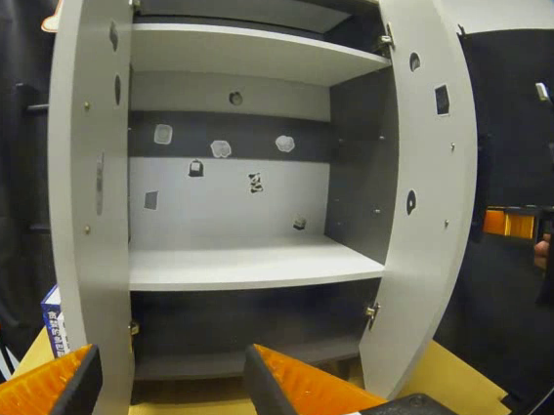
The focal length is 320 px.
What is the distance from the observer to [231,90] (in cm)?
67.0

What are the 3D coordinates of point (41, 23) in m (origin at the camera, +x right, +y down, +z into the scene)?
(-0.546, -0.569, 0.502)

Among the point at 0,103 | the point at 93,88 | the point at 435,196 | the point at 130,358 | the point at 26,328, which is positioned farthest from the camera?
the point at 26,328

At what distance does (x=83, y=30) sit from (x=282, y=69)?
1.816 ft

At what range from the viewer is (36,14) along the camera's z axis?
0.488m

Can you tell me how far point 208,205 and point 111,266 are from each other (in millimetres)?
433

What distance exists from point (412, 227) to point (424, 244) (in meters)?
0.042

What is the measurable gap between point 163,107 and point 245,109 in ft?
0.614

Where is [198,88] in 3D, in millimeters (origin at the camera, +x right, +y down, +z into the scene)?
(-159, -307, 642)

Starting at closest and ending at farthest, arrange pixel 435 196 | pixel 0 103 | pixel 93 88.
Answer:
pixel 93 88, pixel 435 196, pixel 0 103

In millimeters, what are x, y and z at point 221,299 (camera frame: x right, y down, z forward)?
(-124, 250, 711)

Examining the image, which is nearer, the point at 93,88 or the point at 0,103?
the point at 93,88

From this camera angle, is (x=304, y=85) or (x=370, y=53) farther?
(x=304, y=85)

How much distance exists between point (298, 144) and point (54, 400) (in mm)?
735

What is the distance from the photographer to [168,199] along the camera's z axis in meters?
0.649

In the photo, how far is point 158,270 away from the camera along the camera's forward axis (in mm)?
452

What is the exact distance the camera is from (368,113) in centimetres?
62.0

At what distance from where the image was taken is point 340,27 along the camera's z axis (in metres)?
0.638

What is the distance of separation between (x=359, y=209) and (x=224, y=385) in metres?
0.513

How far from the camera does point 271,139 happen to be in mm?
720

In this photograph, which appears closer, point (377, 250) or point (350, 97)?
point (377, 250)

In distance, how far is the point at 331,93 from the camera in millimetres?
755

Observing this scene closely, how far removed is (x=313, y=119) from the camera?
0.756m
